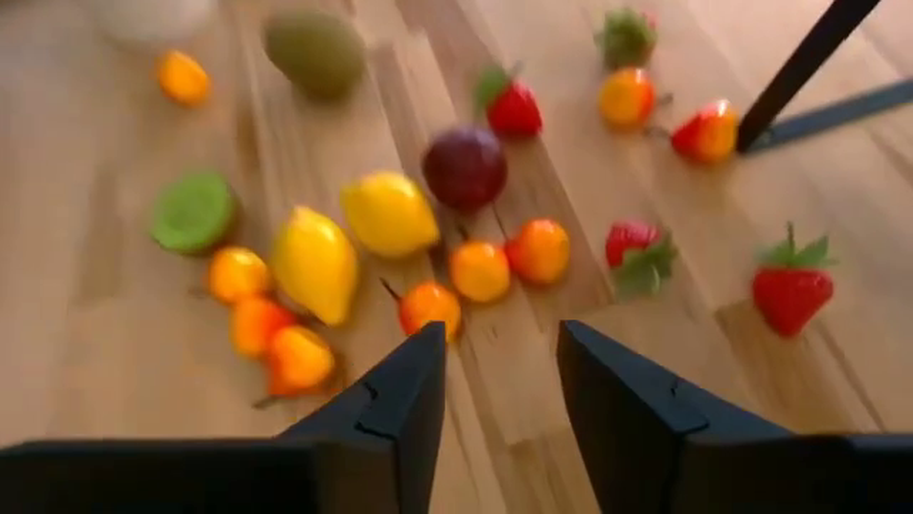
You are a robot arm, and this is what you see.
alignment move for the plum? To aim the arm at the plum, jog it 0.012 m left and 0.017 m up.
Is the larger strawberry @ (x=642, y=252) right of the gripper or left of it? For alignment with the larger strawberry @ (x=642, y=252), the direction of travel is right.
What's the approach distance from the fingertips to the larger strawberry @ (x=642, y=252)? Measured along the approach axis, the fingertips are short of the larger strawberry @ (x=642, y=252) by 0.115 m.
How much more must the gripper move forward for its fingers to be level with the plum? Counting only the direction the gripper points, the plum is ahead of the jaw tips by 0.148 m.
